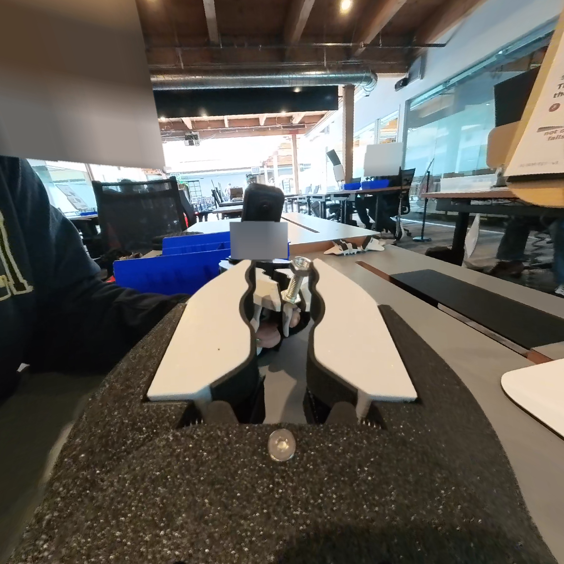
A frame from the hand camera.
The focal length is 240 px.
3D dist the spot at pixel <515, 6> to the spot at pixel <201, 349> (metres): 5.31
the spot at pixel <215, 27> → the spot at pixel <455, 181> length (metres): 3.86
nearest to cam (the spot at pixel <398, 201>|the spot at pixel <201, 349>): spot at pixel <201, 349>
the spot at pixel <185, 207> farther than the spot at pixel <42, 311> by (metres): 2.33
